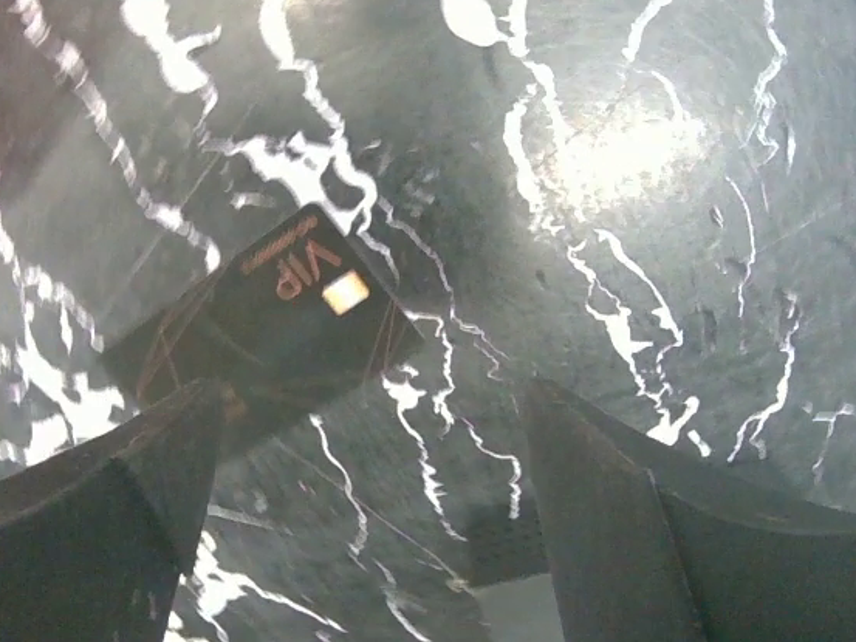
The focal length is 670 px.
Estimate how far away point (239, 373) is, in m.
0.200
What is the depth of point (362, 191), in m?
0.176
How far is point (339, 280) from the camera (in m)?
0.187
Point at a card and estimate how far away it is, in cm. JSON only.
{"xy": [290, 325], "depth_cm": 19.3}
